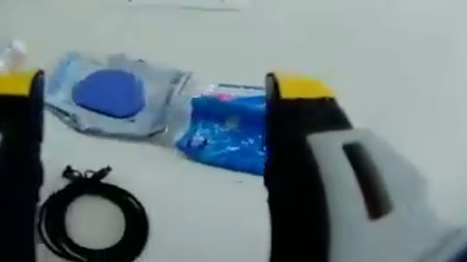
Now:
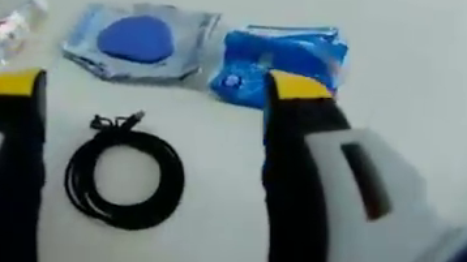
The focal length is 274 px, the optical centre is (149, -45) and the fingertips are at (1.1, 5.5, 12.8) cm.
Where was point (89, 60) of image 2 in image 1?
[64, 111]
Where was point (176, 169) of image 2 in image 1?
[141, 220]
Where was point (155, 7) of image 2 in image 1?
[129, 60]
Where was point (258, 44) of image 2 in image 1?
[224, 108]
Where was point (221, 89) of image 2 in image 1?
[186, 149]
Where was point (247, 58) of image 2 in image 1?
[213, 118]
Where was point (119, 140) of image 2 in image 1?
[89, 190]
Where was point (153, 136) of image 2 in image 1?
[120, 188]
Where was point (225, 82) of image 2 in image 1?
[190, 143]
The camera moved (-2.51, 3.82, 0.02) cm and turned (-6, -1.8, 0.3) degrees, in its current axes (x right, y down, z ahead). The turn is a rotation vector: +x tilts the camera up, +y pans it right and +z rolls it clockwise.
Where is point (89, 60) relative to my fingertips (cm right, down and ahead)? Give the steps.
In image 1: (64, 111)
Lens distortion: too large to triangulate
Estimated depth ≈ 33.8 cm
Right of the camera ≈ -8.0 cm
Down from the camera ≈ 13.9 cm
Offset = (right, down, depth) - fingertips = (-8.0, 13.9, 33.8) - (1.1, 5.5, 12.8) = (-9.1, 8.4, 21.0) cm
If I closed now, would that point be between the fingertips? no
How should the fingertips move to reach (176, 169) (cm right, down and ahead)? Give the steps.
In image 1: (141, 220)
Lens distortion: too large to triangulate
Estimated depth ≈ 18.5 cm
Right of the camera ≈ 2.4 cm
Down from the camera ≈ 18.8 cm
Offset = (right, down, depth) - fingertips = (2.4, 18.8, 18.5) - (1.1, 5.5, 12.8) = (1.3, 13.3, 5.7) cm
If I closed now, would that point be between the fingertips? no
